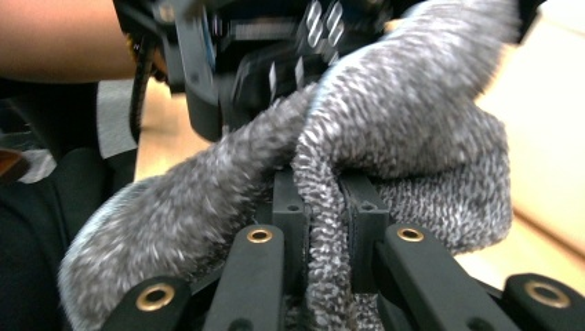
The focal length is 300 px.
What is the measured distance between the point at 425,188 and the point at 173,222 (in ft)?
0.264

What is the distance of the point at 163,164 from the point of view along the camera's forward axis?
0.286 m

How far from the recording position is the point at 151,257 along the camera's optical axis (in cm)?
9.3

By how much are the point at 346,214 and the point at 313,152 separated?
0.73 inches

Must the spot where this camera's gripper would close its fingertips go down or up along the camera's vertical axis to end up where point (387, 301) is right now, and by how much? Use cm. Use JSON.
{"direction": "down", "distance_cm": 2.4}

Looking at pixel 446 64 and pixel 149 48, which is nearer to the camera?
pixel 446 64

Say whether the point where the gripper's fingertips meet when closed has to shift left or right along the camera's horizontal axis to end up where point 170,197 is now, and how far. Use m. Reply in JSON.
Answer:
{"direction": "left", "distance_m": 0.048}

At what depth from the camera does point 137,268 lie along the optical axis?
0.093 metres

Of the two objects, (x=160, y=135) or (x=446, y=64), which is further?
(x=160, y=135)

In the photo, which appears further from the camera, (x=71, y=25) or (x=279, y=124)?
(x=71, y=25)

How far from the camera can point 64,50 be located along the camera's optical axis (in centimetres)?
26.4

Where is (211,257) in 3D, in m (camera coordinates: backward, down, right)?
(-0.094, 0.029, -0.025)

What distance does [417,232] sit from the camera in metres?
0.069

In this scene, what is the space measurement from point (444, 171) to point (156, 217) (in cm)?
9.3

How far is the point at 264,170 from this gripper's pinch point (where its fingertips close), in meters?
0.029

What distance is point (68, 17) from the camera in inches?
9.92

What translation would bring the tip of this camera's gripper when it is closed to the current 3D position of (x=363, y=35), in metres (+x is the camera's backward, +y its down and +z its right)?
(-0.034, -0.070, 0.026)

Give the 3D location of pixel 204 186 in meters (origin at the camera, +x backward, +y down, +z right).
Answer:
(-0.092, 0.007, -0.027)

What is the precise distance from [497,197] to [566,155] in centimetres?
18.4

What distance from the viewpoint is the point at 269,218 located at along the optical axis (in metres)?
0.083

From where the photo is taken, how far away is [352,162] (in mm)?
87

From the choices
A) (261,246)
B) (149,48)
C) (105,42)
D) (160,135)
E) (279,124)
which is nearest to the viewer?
(261,246)

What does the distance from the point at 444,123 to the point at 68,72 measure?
33.0cm

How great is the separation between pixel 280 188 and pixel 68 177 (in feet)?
1.049

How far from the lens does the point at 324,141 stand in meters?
0.081

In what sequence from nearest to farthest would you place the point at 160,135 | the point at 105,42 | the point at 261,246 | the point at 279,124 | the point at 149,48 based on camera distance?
the point at 261,246 < the point at 279,124 < the point at 149,48 < the point at 105,42 < the point at 160,135

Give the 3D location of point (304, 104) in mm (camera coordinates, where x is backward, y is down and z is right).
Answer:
(-86, -18, 4)
